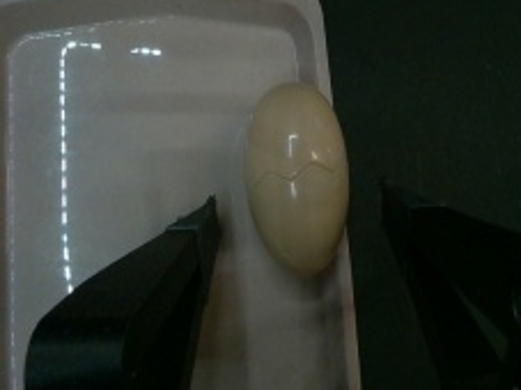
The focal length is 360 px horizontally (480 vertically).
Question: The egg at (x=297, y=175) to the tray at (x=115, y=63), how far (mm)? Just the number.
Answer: 96

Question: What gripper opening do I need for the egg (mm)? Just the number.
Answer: 43

